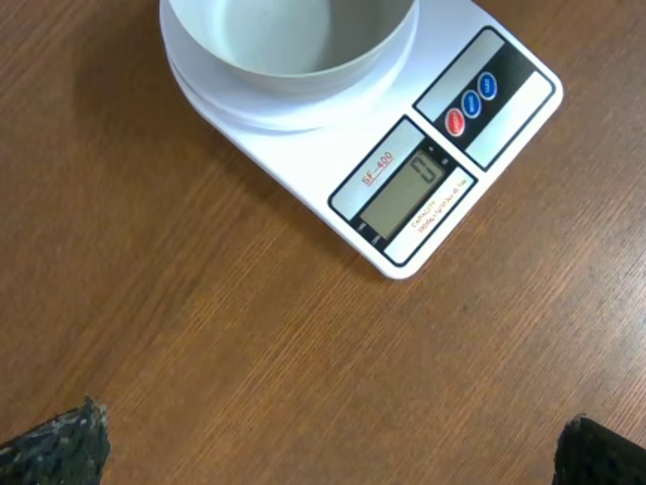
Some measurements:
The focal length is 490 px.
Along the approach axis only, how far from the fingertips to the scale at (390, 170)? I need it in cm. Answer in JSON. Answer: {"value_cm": 19.7}
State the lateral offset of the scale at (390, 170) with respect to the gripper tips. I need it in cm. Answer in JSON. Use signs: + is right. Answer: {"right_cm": 2.9}
